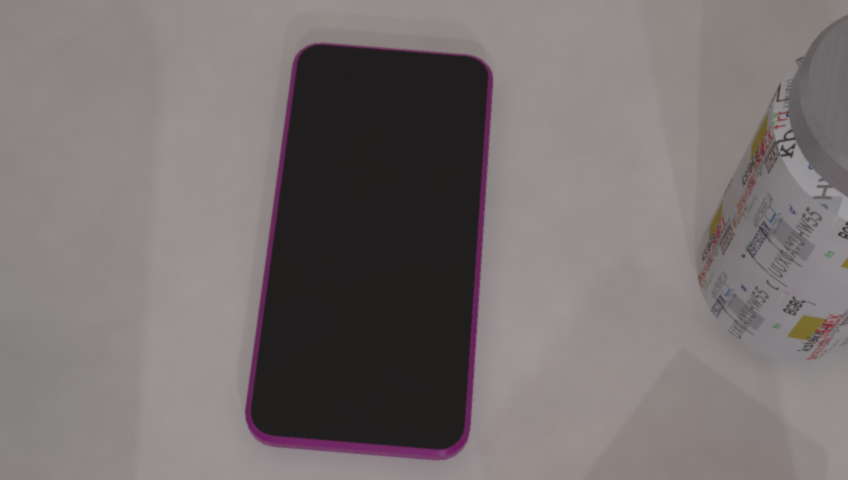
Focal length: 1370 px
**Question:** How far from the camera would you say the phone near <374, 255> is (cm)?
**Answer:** 49.3cm.

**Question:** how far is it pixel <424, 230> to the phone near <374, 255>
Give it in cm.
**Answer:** 2.1cm.

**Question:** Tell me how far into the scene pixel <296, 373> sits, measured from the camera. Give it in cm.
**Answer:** 47.4cm.

